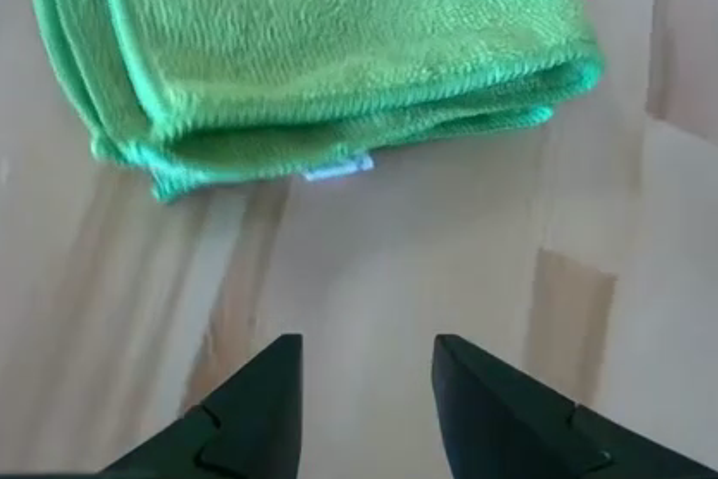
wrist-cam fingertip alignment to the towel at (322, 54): 0.011 meters to the left, 0.058 meters up.
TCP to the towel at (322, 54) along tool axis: 0.065 meters.
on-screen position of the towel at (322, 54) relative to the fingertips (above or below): Above.
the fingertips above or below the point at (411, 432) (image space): Above.
